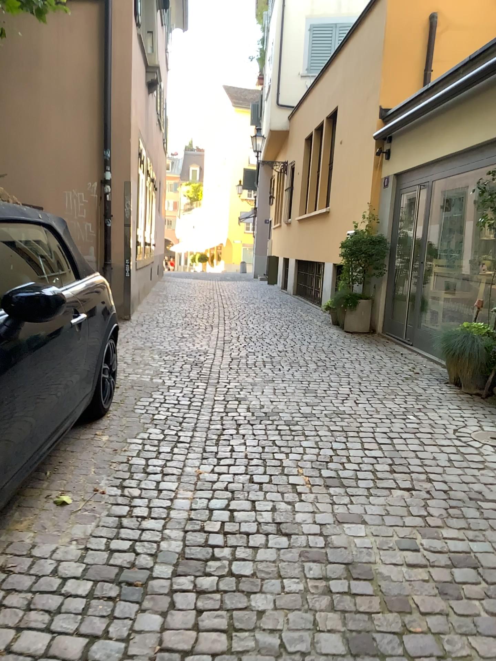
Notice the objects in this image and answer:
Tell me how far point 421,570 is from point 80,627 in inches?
51.5

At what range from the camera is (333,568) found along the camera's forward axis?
2.20 metres

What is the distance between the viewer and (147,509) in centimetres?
265

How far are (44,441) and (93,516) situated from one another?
0.41 m

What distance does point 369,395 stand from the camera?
472cm

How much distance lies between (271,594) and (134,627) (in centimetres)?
50

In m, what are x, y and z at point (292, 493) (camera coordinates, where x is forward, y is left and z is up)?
(2.87, -0.24, -0.89)

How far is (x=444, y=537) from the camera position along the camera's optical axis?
245cm

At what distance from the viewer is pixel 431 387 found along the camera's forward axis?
4992 mm

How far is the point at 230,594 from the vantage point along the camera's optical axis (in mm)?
2023

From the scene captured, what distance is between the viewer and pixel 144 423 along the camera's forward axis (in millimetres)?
3873

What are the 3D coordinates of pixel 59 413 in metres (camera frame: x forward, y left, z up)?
(2.70, 0.92, -0.44)

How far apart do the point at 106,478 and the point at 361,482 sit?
139 centimetres

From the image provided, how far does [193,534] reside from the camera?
244cm

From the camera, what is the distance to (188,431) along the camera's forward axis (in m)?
3.77

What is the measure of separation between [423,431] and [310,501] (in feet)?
4.55

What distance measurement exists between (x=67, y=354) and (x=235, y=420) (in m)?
1.63

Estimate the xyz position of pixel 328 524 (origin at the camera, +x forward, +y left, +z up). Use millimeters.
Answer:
(2551, -377, -935)
